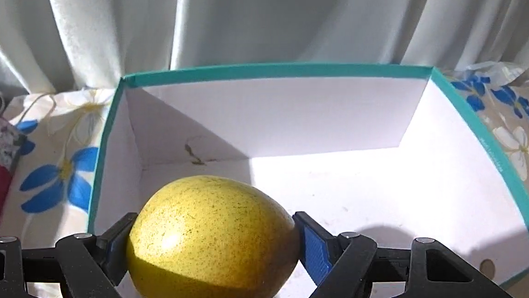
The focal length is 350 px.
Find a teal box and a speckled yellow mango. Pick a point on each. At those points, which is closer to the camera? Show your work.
Teal box: at (508, 180), depth: about 18.6 cm
Speckled yellow mango: at (212, 240), depth: about 10.4 cm
Depths: 10.4 < 18.6
Closer to the camera: speckled yellow mango
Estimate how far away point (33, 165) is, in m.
0.339
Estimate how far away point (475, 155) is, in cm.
22.5
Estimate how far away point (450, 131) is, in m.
0.258
